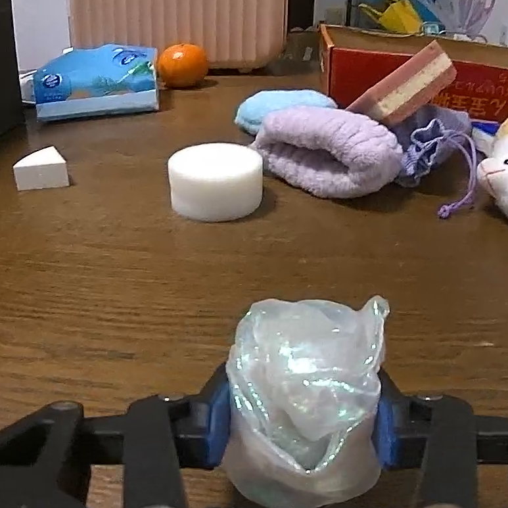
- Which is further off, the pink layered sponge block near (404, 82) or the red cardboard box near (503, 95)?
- That would be the red cardboard box.
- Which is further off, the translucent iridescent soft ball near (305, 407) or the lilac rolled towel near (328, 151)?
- That would be the lilac rolled towel.
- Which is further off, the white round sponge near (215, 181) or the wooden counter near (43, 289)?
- That would be the white round sponge.
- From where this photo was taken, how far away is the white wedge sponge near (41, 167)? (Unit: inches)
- The depth is 12.7in.
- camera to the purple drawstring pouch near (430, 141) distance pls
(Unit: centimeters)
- Maybe 32.3cm.
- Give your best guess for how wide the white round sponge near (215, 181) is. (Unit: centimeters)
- 5.8cm
